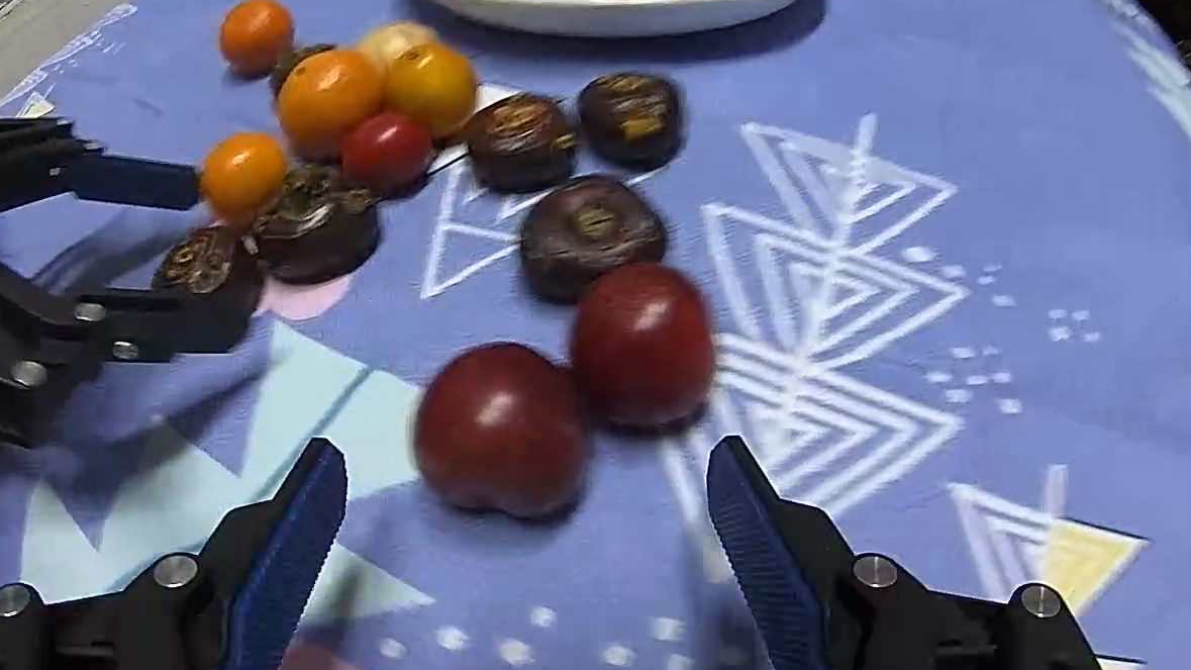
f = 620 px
For a person facing the camera, which one is on their right, the small red fruit @ [639, 333] or the orange tomato @ [336, 88]? -> the orange tomato
Would someone who claims the orange tomato @ [336, 88] lies right of the image centre be mistaken? -> yes
Would the small red fruit @ [639, 333] need a longer hook than the orange tomato @ [336, 88] to pull it in to the camera? -> no
